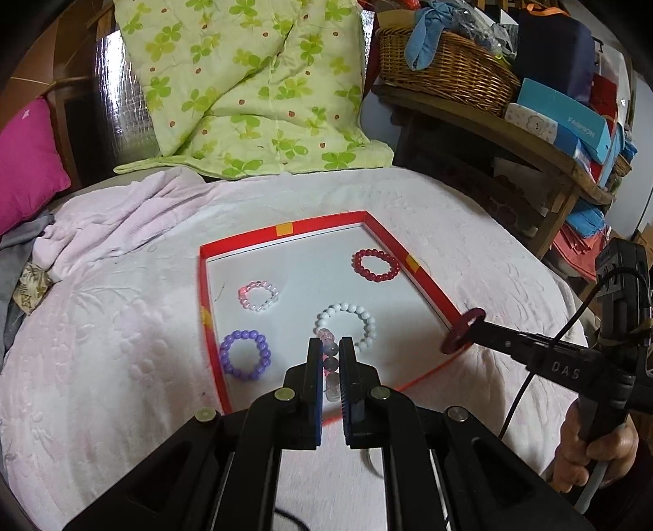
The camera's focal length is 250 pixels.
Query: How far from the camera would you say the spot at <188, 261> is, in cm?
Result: 34.2
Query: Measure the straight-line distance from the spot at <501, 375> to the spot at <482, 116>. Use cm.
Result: 58.8
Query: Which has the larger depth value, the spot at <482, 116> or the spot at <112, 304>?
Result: spot at <482, 116>
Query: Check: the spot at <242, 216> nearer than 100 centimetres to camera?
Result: yes
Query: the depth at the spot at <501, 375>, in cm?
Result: 22.9
